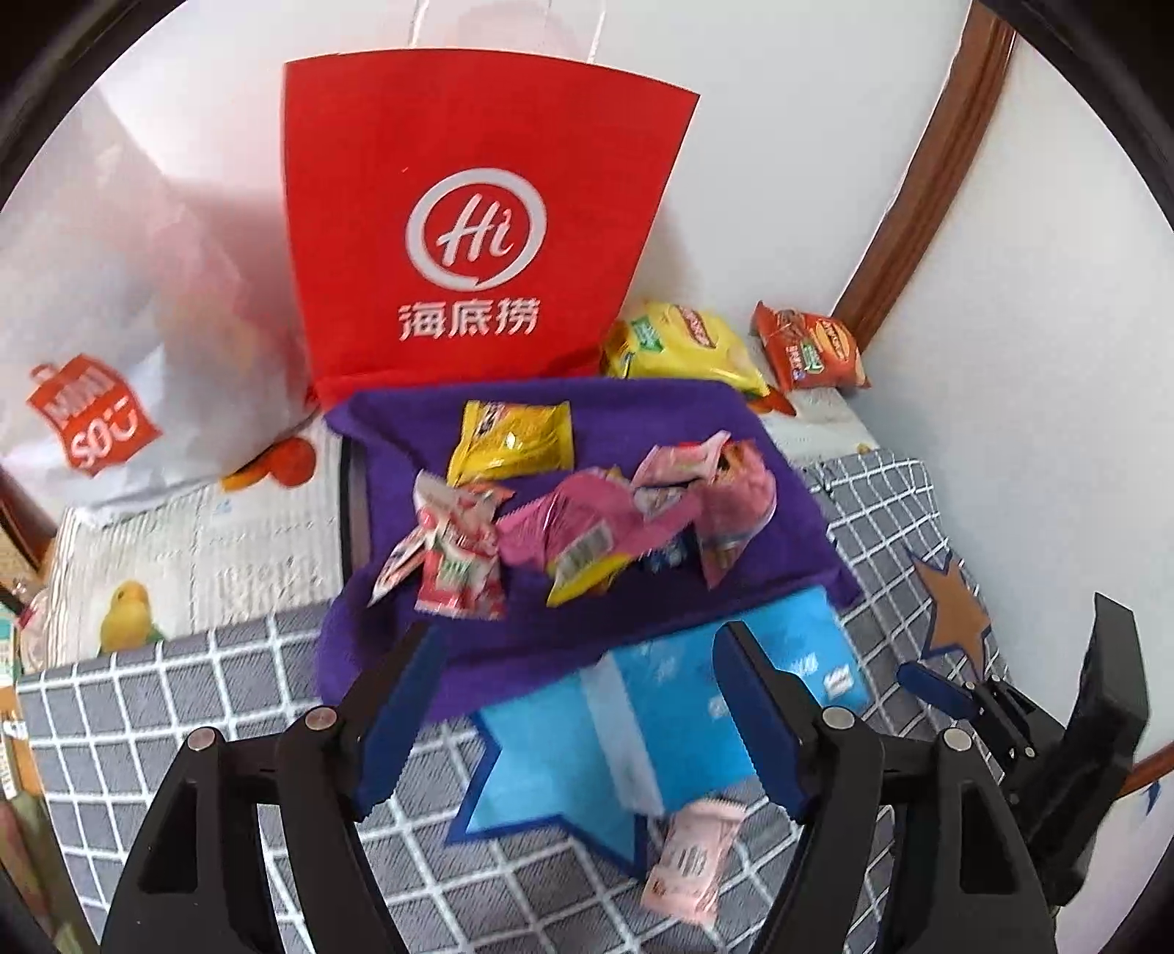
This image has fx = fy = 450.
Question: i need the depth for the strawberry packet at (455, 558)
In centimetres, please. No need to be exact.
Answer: It's 22 centimetres away.

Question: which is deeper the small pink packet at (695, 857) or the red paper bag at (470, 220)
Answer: That would be the red paper bag.

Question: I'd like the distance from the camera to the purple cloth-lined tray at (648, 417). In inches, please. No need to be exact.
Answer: I'd estimate 15 inches.

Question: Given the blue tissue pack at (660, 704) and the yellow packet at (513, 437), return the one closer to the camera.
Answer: It's the blue tissue pack.

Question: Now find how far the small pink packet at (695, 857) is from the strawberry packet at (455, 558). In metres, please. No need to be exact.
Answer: They're about 0.21 metres apart.

